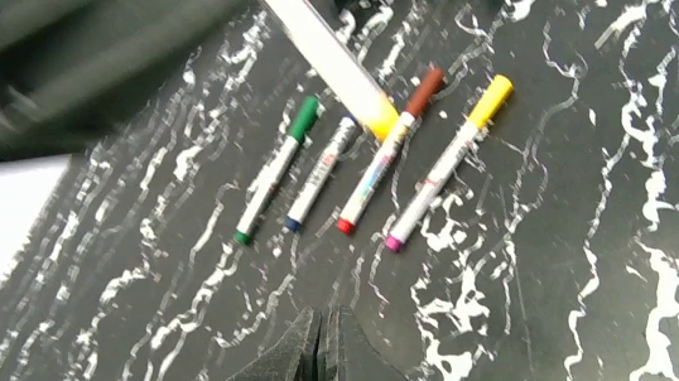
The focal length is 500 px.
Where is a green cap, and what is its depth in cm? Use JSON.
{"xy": [301, 126], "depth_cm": 42.7}
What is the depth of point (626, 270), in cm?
25.3
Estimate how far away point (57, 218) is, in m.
0.616
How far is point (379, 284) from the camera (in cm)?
32.7
